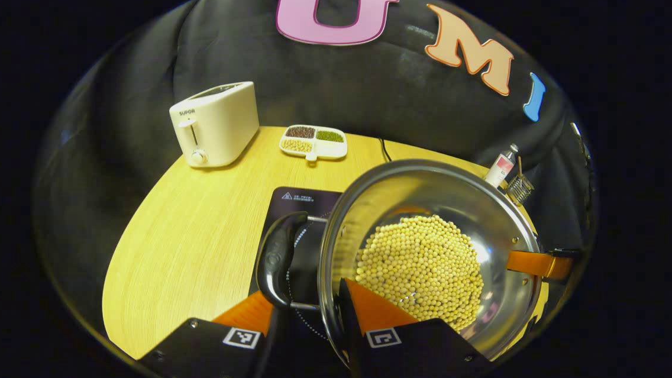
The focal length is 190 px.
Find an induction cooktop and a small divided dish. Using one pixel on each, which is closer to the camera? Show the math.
Induction cooktop: at (302, 201), depth: about 24.0 cm
Small divided dish: at (314, 141), depth: about 38.0 cm
Depths: 24.0 < 38.0
Answer: induction cooktop
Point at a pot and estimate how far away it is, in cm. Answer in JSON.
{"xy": [427, 254], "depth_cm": 17.7}
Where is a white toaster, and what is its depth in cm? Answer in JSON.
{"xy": [216, 125], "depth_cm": 23.9}
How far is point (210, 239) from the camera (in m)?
0.221
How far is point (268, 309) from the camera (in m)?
0.094
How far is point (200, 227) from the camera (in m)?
0.230
